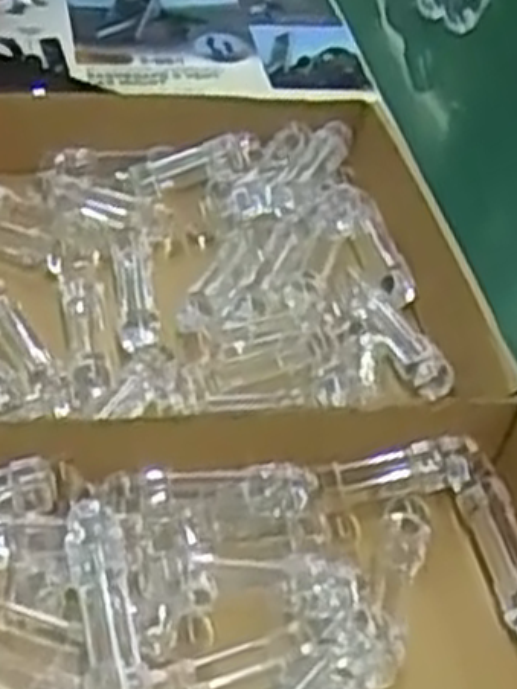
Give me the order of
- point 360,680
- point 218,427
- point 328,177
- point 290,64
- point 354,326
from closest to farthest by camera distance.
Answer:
point 360,680, point 218,427, point 354,326, point 328,177, point 290,64

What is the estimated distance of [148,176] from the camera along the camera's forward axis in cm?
71.9

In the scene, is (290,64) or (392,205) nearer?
(392,205)

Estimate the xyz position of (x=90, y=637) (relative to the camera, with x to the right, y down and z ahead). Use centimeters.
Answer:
(-6.6, 11.5, 47.9)

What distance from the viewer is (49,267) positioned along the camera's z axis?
2.179 ft

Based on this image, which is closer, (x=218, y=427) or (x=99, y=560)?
(x=99, y=560)

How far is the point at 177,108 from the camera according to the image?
29.48 inches

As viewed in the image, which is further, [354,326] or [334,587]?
[354,326]

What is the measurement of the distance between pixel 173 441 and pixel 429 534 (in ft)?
0.41

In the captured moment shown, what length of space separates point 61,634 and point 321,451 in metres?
0.14

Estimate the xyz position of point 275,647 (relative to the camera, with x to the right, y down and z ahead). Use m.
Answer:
(0.006, 0.122, 0.495)

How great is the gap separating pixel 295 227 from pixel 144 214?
0.09m

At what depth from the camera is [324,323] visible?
64.7cm

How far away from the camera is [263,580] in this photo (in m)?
0.51

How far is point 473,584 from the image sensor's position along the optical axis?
54.3 cm

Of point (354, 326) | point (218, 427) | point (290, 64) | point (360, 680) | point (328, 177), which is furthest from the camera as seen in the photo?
point (290, 64)

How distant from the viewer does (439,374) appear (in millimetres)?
640

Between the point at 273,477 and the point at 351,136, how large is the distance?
0.30m

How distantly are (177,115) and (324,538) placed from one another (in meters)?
0.32

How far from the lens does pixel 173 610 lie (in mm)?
495

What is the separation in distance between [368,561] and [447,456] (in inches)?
2.47

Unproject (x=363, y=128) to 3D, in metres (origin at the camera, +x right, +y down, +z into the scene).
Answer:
(0.067, -0.138, 0.759)

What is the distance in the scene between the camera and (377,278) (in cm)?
67.8
